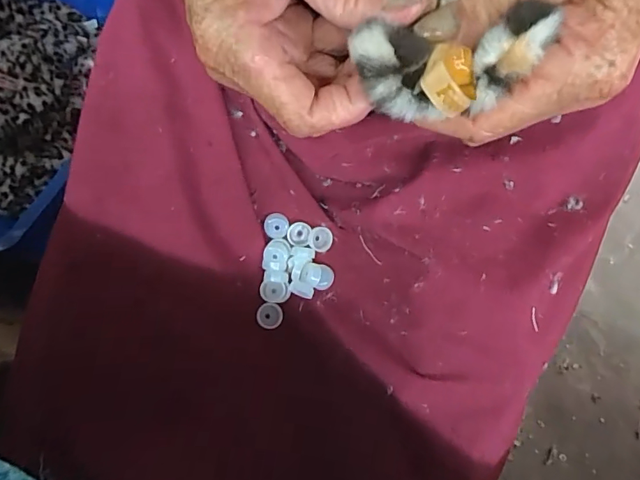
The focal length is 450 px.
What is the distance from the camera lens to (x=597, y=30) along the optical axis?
14.7cm

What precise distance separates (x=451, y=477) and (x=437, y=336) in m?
0.073

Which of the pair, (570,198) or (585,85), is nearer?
(585,85)

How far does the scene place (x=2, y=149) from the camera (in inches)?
33.95

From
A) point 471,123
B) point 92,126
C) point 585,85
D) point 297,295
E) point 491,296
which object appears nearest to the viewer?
point 585,85

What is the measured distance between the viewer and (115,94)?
26.8 cm

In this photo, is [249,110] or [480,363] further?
[249,110]

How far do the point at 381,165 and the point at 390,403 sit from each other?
0.136 metres

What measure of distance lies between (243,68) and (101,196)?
134mm

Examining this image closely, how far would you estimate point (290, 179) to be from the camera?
0.289 meters

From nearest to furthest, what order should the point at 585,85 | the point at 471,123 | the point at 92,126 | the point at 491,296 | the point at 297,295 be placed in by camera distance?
the point at 585,85
the point at 471,123
the point at 491,296
the point at 92,126
the point at 297,295

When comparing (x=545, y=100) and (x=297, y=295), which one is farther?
(x=297, y=295)

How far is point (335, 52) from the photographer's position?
0.694 feet

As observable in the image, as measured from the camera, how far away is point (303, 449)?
0.268m

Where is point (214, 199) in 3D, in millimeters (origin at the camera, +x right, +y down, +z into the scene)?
(-66, -25, 283)

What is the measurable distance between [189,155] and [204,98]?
0.036 m

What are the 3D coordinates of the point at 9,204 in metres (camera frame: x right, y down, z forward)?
(-0.567, -0.065, 0.825)

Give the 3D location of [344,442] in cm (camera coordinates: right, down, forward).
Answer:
(1.4, 11.7, 26.2)

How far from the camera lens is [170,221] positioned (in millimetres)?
267

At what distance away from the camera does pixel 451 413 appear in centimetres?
23.8

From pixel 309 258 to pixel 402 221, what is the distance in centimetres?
7.4

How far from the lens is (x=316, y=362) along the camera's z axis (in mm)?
281

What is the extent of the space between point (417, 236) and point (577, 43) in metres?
0.124
